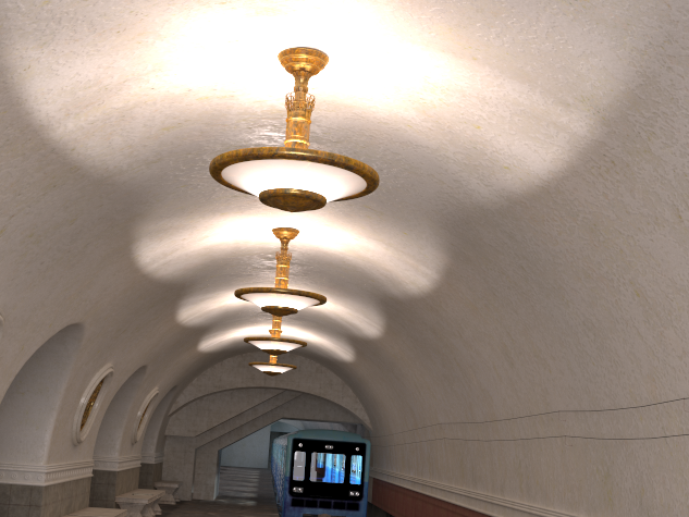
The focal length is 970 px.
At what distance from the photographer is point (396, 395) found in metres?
18.4

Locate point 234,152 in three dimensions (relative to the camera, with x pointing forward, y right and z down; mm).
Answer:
(5364, -609, -582)

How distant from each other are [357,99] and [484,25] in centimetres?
161

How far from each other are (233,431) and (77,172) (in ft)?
67.4

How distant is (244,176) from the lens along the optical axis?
18.2 ft

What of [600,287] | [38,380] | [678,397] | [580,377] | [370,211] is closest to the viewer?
[678,397]

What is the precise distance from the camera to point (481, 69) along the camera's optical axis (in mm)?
5514

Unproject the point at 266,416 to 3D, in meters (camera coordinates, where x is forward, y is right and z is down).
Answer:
(26.78, -2.19, 4.42)

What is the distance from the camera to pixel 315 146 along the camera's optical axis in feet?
24.9

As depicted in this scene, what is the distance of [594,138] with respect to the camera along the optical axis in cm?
550

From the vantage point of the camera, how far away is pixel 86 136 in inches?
251

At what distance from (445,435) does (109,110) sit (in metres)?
10.0

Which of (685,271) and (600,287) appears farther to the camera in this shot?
(600,287)

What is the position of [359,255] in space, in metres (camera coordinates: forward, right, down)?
(11.12, 0.17, -0.03)

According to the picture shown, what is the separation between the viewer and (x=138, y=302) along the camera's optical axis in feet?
39.5

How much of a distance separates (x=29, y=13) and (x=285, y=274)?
19.9 feet

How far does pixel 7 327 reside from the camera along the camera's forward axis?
8371 millimetres

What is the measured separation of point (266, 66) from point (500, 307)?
4.16 m

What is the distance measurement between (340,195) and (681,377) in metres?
2.59

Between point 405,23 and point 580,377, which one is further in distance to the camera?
point 580,377

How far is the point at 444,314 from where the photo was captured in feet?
36.8

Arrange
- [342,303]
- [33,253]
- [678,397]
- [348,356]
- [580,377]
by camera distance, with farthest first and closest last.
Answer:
1. [348,356]
2. [342,303]
3. [580,377]
4. [33,253]
5. [678,397]

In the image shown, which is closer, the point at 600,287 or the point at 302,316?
the point at 600,287
